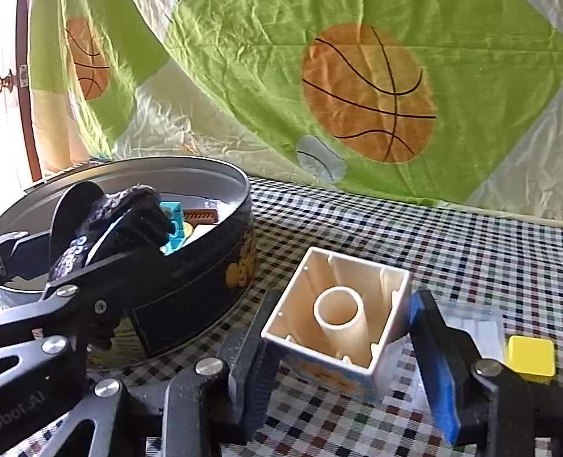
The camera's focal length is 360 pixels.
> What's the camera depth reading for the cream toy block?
about 8.7 centimetres
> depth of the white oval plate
can't see any white oval plate
